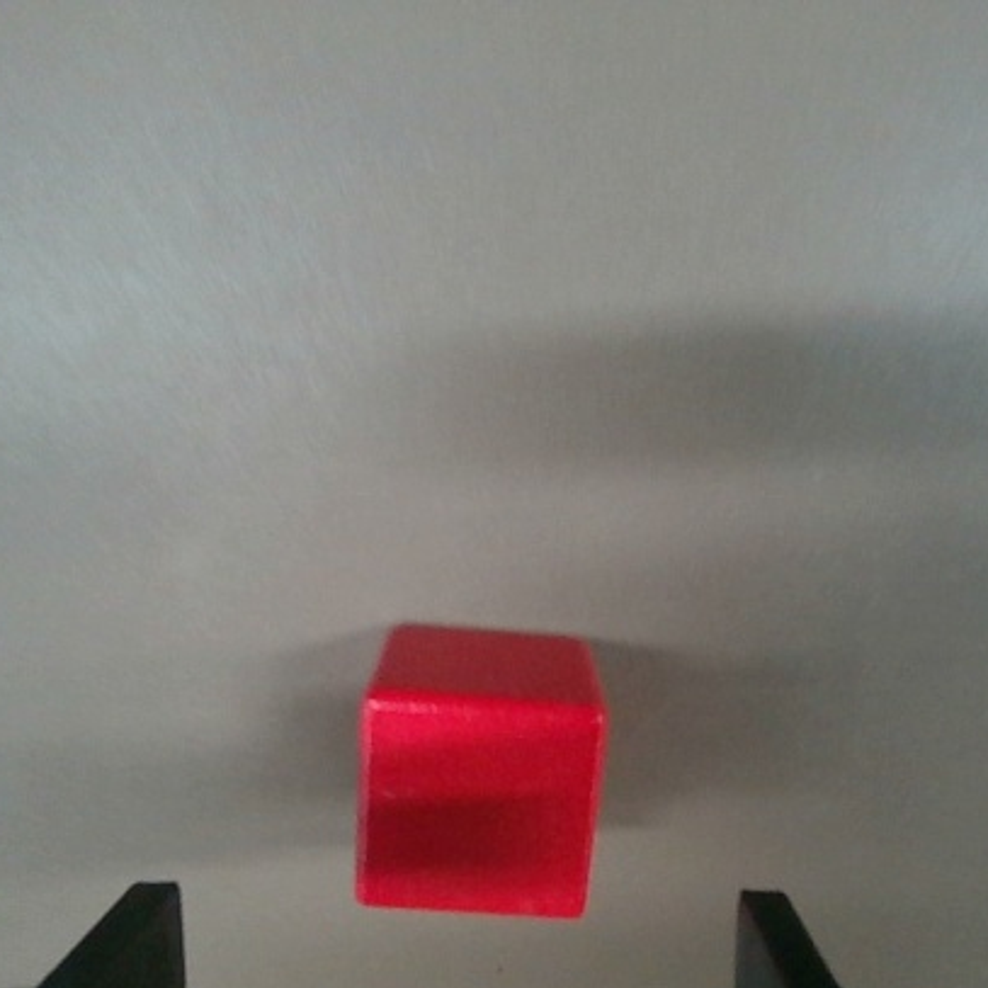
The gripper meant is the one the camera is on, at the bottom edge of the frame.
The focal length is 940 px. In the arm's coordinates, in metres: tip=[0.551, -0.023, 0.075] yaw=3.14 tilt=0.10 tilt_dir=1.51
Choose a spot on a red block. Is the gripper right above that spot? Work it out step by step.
Red block: pixel (481, 722)
Going straight down, the gripper lands at: (472, 848)
Offset right in the image ~ 0.003 m
Offset up in the image ~ 0.029 m
Image right, in the arm's axes = (cos(yaw), sin(yaw)) = (cos(3.14), sin(3.14)) = (-1.000, 0.002)
Image up, in the arm's axes = (-sin(yaw), cos(yaw)) = (-0.002, -1.000)
Move = offset right * image right + offset up * image up = 0.003 * (-1.000, 0.002) + 0.029 * (-0.002, -1.000) = (-0.003, -0.029) m
New position = tip + move = (0.551, -0.023) + (-0.003, -0.029) = (0.548, -0.052) m
Distance to move = sqrt((-0.003)**2 + (-0.029)**2) = 0.029 m
Lined up (within 0.02 m)? 0.029 >= 0.02, so no
